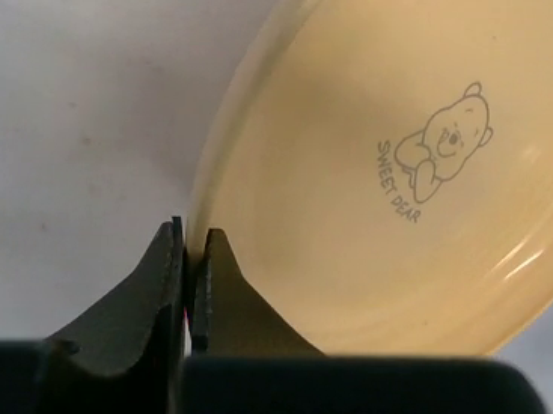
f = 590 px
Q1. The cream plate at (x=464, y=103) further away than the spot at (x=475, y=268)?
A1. No

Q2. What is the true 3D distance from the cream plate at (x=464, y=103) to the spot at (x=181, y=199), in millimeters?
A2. The distance is about 124 millimeters.

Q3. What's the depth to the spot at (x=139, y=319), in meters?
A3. Roughly 0.086 meters.

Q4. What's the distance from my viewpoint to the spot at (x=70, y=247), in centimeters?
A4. Roughly 23.5 centimeters.

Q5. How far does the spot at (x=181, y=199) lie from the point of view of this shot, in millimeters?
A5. The spot at (x=181, y=199) sits about 255 millimeters away.

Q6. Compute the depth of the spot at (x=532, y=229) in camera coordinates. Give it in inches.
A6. 9.4 inches or so.

